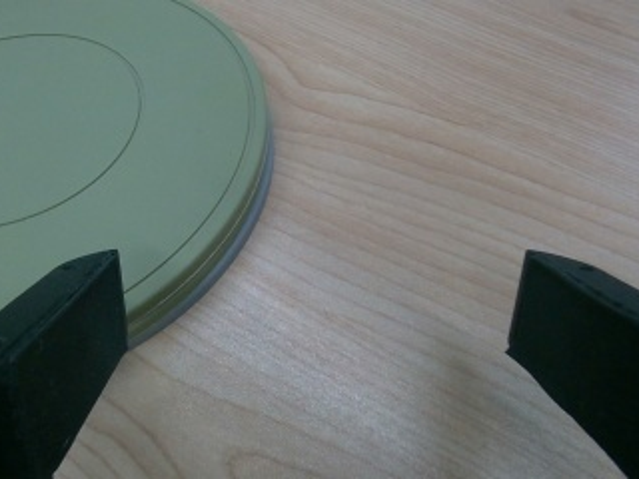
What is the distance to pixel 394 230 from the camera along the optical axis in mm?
136

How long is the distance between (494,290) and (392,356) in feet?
0.121

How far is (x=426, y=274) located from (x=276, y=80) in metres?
0.093

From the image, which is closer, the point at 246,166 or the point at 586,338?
the point at 586,338

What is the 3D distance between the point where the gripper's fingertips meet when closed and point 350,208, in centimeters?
3.4

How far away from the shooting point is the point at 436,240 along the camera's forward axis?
0.135 meters

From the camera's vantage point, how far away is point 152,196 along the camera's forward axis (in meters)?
0.121

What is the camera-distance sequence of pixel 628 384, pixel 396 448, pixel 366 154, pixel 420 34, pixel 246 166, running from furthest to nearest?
pixel 420 34 > pixel 366 154 > pixel 246 166 > pixel 396 448 > pixel 628 384

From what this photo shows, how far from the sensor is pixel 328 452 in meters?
0.103

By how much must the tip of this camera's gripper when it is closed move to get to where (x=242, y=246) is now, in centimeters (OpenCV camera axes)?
(-2.2, -0.6, 1.5)

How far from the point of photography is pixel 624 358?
0.230 ft

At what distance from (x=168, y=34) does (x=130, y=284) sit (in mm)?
95

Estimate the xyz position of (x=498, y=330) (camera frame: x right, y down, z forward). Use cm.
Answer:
(4.8, 2.5, 12.2)

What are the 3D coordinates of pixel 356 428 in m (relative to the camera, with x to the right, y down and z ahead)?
(0.009, 0.046, 0.106)

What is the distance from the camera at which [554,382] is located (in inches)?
3.30

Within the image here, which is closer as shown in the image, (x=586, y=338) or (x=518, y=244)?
(x=586, y=338)

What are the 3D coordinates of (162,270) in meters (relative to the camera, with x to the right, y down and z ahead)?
(-0.042, 0.008, 0.112)

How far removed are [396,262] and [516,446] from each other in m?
0.054

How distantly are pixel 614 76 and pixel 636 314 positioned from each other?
0.150 m

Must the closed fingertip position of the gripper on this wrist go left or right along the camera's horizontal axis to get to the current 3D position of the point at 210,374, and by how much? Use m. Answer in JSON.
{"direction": "left", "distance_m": 0.027}

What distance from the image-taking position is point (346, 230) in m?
0.134

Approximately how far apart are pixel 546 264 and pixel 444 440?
0.167ft

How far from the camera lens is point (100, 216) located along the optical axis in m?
0.116

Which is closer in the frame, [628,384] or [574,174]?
[628,384]

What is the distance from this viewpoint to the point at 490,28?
0.626 feet

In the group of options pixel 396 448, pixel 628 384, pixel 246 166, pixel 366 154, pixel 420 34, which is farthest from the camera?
pixel 420 34

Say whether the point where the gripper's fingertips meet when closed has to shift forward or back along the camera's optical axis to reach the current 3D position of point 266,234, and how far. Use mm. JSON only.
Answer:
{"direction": "forward", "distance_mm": 19}
